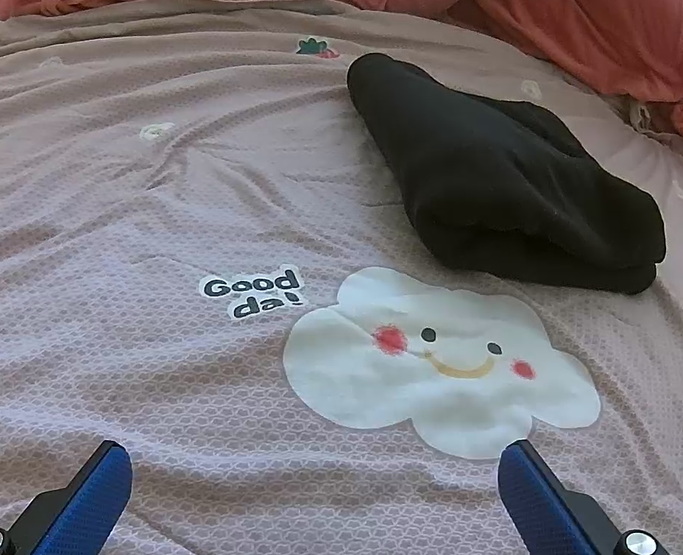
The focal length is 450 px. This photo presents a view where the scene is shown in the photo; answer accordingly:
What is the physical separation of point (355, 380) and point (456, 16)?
0.67 metres

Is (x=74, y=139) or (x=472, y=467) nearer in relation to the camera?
(x=472, y=467)

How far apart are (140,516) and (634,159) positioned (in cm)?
60.6

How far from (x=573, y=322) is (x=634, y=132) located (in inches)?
20.53

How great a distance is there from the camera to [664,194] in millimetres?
426

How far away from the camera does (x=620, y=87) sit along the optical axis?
0.57m

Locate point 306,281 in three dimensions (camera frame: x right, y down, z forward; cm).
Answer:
(-1.7, 0.2, 22.2)

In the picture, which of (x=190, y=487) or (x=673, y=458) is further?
(x=673, y=458)

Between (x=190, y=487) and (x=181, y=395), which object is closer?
(x=190, y=487)

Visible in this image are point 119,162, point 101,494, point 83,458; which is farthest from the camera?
point 119,162

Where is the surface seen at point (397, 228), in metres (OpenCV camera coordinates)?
(0.033, -0.030, 0.271)

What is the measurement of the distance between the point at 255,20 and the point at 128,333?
491 millimetres

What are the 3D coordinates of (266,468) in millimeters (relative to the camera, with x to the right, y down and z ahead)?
(-26, 67, 148)

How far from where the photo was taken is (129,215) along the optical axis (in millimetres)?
247

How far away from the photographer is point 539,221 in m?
0.23

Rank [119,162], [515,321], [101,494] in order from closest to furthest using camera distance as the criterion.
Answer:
[101,494] < [515,321] < [119,162]

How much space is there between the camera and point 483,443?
0.564ft

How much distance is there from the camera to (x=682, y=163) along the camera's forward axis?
0.54 metres

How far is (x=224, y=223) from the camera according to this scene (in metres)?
0.25

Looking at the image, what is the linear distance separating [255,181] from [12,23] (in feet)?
1.71

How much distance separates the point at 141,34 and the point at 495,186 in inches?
19.74

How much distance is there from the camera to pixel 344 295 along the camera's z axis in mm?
217

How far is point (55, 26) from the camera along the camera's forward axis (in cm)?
45.3
